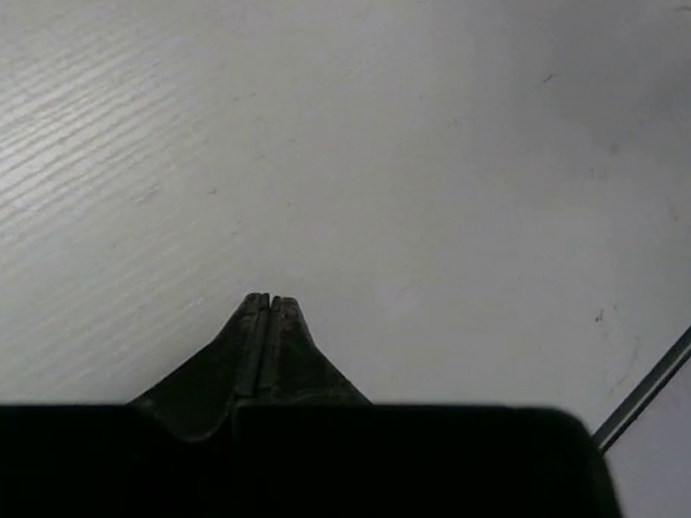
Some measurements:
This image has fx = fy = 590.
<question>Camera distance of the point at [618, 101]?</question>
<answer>The depth is 313mm.</answer>
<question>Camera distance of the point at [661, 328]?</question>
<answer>The depth is 320mm.</answer>
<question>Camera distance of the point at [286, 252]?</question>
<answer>The depth is 227mm.</answer>
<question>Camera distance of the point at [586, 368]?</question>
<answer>The depth is 295mm.</answer>
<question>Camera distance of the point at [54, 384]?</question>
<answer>The depth is 188mm.</answer>
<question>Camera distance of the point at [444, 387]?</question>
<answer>The depth is 258mm.</answer>
